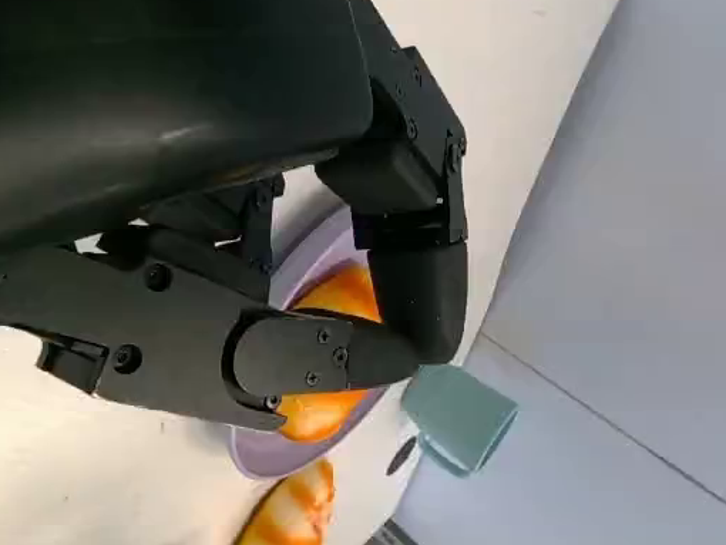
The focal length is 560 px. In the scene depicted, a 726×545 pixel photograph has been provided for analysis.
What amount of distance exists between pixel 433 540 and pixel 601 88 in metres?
0.636

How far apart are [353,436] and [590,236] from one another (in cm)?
29.2

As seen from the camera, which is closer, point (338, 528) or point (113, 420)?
point (113, 420)

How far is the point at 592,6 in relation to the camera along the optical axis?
41.3cm

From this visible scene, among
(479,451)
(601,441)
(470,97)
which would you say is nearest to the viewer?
(470,97)

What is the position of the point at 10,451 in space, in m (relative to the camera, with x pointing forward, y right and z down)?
(0.197, -0.123, 0.063)

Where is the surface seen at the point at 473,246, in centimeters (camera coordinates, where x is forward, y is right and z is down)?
(48.8, 9.6, -2.2)

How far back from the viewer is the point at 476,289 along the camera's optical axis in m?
0.559

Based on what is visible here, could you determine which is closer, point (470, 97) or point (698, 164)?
point (470, 97)

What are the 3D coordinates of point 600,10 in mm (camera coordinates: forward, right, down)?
(432, 186, -206)

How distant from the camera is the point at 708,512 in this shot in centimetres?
52.5

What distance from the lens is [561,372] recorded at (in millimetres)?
596

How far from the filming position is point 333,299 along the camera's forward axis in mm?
294

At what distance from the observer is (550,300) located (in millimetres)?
583

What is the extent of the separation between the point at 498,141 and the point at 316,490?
11.46 inches

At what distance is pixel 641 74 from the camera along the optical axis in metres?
0.466

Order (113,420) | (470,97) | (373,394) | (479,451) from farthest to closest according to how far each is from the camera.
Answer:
(479,451) → (373,394) → (470,97) → (113,420)

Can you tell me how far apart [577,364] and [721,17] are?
340 mm

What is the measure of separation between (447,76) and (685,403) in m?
0.408

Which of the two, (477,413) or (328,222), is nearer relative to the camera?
(328,222)

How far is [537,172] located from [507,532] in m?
0.459

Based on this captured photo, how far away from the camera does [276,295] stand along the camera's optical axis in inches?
9.34

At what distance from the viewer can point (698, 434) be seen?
1.686 feet
